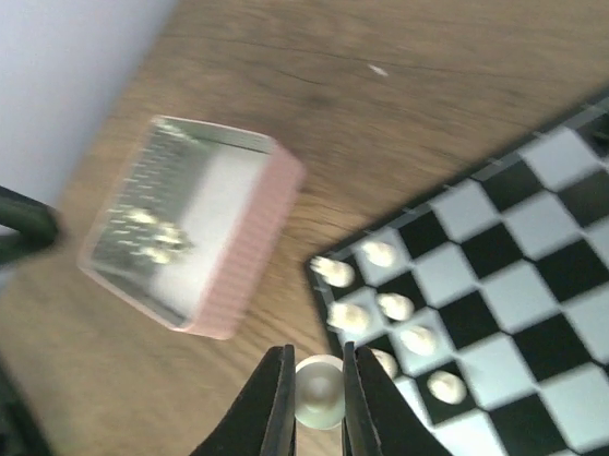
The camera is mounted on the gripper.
### Compute the depth of the spot at pixel (243,399) in camera coordinates.
About 6.8 cm

### In the actual world, the spot at pixel (35,59) is how far from the spot at pixel (163,18)?
About 20.2 cm

### How far is the spot at pixel (14,39) from me, looking through this camera?
About 54.4 cm

### As seen in the photo, which lies farther from the camera: the spot at pixel (163,18) or the spot at pixel (285,229)?
The spot at pixel (163,18)

### How much is the distance from the spot at pixel (440,278) to the spot at pixel (14,39)?
About 60.2 cm

### Going by depth from the camera, is the spot at pixel (35,59) the nearer one relative to the spot at pixel (140,258)?
Nope

### Can you measure the spot at pixel (285,229) to the spot at pixel (243,399)?
About 30.3 cm

### How far off is the spot at pixel (440,278) from whoever took this picture?
About 27.2 cm

